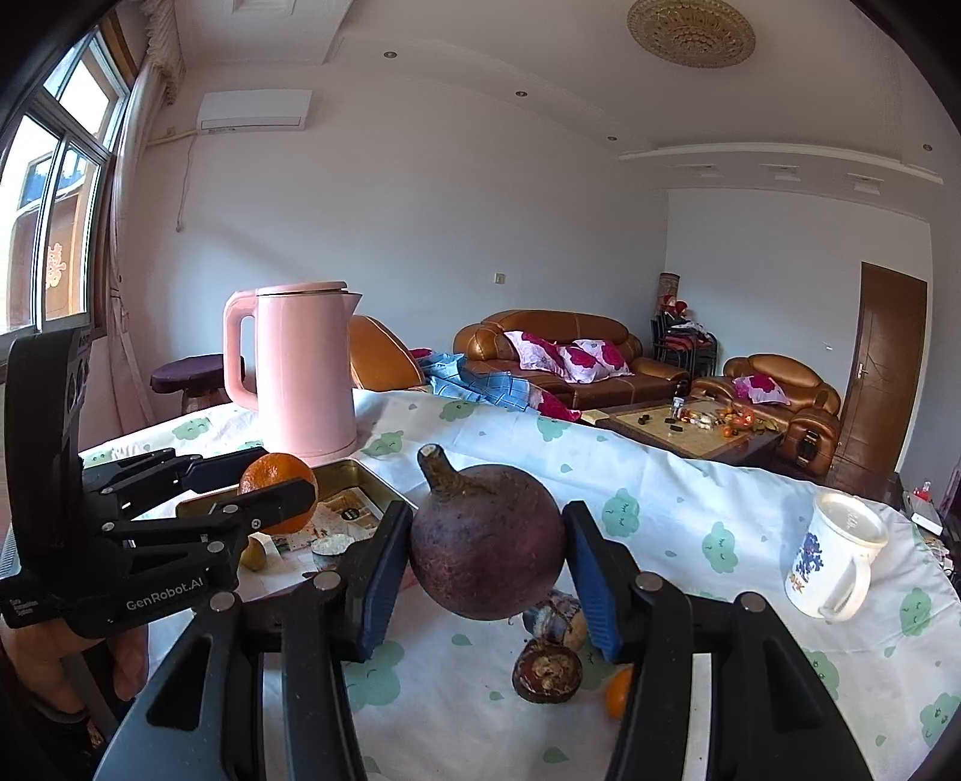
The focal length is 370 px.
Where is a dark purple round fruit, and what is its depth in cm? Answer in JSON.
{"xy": [488, 530], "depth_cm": 9.2}
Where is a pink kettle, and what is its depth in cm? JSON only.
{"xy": [301, 399], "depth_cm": 41.0}
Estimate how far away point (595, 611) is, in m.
0.08
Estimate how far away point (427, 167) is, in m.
2.32
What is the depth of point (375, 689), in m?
0.17
